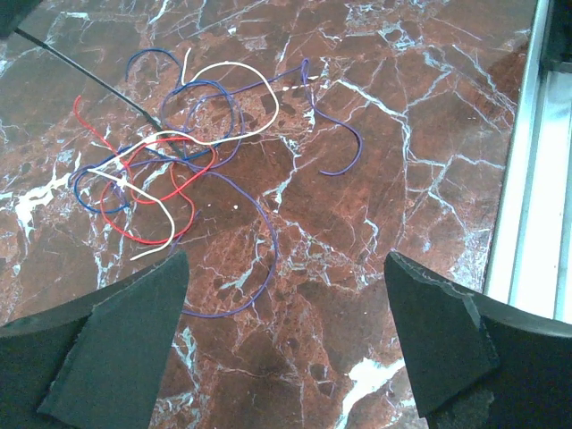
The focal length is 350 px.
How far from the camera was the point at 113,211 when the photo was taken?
323 mm

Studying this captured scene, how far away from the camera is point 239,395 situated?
243mm

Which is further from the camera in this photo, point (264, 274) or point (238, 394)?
point (264, 274)

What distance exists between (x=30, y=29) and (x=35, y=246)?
1.098 feet

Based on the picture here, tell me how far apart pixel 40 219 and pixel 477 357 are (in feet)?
1.235

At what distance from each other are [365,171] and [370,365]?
157mm

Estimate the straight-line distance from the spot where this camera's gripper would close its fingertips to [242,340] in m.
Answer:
0.135

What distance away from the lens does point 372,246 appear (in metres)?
0.276

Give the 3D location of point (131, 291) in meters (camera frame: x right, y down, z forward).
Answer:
(-0.044, 0.022, 0.098)

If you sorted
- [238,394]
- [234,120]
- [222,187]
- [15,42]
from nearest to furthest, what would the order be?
1. [238,394]
2. [222,187]
3. [234,120]
4. [15,42]

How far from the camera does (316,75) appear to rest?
0.360 meters

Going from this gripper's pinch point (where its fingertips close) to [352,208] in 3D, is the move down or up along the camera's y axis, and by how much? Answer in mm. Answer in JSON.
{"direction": "up", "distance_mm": 24}

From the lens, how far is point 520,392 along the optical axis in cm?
6.4

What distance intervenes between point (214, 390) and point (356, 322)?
0.112 m

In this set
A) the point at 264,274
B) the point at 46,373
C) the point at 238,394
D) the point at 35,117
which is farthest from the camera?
the point at 35,117

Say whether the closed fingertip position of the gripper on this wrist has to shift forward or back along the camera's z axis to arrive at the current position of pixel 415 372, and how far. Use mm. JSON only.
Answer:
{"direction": "back", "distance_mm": 35}

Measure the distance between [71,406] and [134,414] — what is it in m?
0.032

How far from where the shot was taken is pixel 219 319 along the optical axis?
0.268 meters

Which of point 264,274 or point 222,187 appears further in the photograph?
point 222,187

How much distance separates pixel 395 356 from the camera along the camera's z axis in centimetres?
24.1

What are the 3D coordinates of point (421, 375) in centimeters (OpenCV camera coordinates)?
(4.2, 5.0, 10.9)

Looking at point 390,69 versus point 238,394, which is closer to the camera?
point 238,394

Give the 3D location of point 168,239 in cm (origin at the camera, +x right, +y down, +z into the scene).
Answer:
(-10.2, 2.1, 30.2)

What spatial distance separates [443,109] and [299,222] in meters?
0.172

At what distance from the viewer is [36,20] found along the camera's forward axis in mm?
473

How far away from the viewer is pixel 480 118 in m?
0.312

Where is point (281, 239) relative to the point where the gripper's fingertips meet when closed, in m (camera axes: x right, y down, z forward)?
(0.002, 0.001, 0.139)
